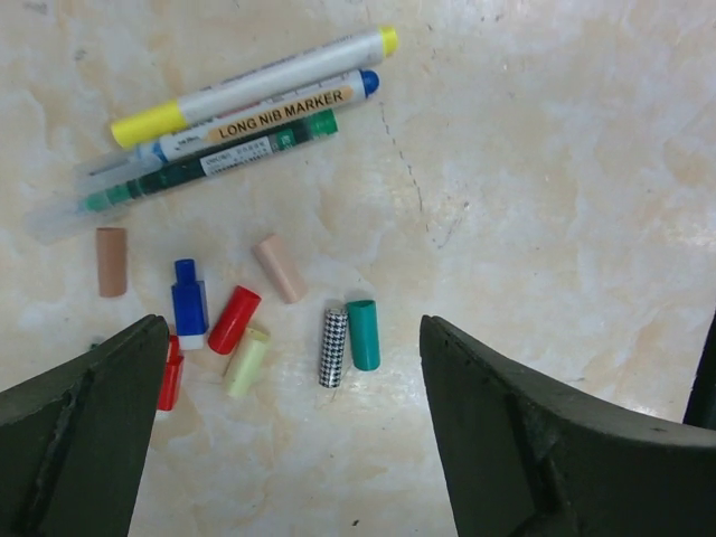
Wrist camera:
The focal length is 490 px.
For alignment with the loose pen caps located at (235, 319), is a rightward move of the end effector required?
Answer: no
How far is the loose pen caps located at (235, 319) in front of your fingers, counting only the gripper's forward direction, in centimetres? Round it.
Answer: around 4 centimetres
